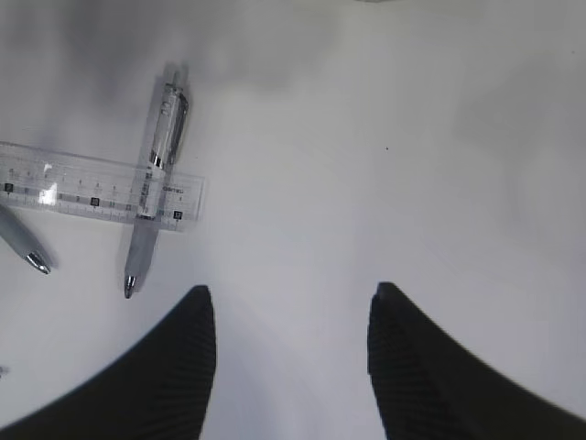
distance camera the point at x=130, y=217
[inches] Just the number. 11.2
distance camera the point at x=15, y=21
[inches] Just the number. 10.8
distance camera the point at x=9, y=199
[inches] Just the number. 10.7
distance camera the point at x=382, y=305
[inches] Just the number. 4.1
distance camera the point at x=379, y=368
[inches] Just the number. 4.3
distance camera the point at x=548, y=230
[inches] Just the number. 12.8
